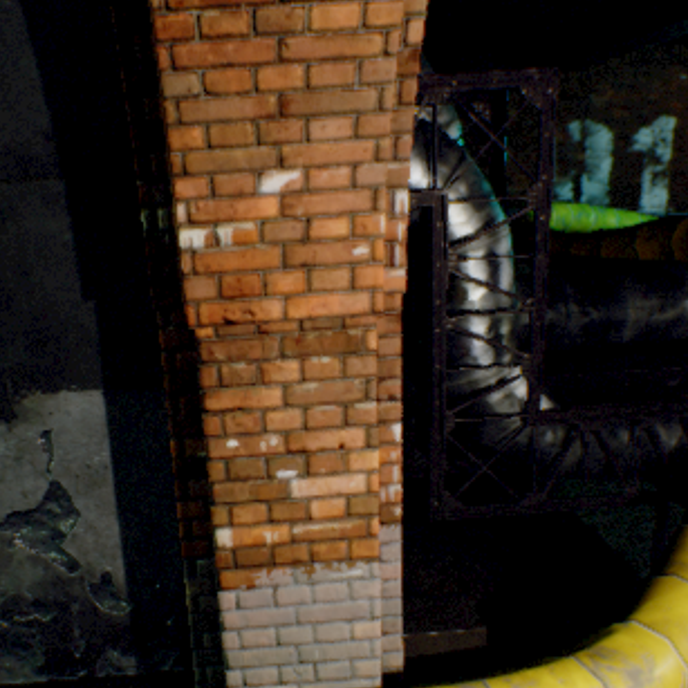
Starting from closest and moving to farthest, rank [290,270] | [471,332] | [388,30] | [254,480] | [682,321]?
1. [388,30]
2. [290,270]
3. [254,480]
4. [471,332]
5. [682,321]

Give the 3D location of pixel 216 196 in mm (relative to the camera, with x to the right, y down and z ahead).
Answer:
(-434, -481, 2369)

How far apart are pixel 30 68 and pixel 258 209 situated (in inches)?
43.6

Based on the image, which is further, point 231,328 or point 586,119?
point 586,119

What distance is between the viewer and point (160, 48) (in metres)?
2.07

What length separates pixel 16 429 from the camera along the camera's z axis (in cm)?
317

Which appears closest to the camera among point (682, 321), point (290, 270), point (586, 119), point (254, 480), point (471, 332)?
point (290, 270)

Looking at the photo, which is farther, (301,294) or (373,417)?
(373,417)

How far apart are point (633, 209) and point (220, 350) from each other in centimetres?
1288

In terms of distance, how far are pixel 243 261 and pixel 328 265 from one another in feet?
0.97

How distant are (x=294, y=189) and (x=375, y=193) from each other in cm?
27

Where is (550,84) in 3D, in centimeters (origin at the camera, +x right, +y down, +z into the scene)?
(110, -143, 432)

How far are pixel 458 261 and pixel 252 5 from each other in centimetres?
260

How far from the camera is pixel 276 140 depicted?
91.0 inches

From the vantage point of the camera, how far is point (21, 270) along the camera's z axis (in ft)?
9.80

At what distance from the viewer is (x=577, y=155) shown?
44.6 feet

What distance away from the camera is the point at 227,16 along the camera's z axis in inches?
80.4

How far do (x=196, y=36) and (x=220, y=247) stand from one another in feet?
2.16

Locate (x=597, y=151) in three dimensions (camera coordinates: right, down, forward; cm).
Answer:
(430, -331, 1364)

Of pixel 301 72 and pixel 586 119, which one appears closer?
pixel 301 72

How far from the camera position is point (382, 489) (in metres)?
3.11

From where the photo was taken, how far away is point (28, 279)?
3.00m

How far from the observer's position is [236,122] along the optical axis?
7.39 feet
